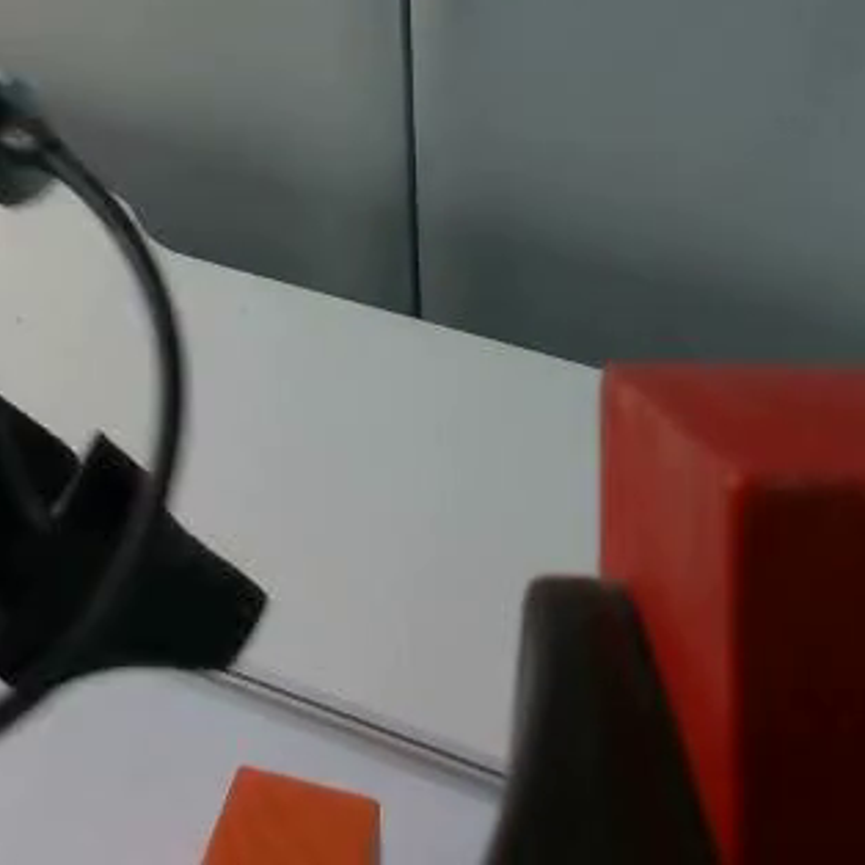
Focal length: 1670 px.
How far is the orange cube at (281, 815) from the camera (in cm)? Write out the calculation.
Physical size ≈ 5.2 cm
Opposite edges: (219, 815), (381, 815)
Size in pixels = 381 - 219 = 162 px
Depth = focal length * physical size / size in pixels = 1670 * 5.2 / 162 = 53.6 cm
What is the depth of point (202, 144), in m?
0.860
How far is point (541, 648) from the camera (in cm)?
10.5
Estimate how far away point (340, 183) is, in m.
0.835
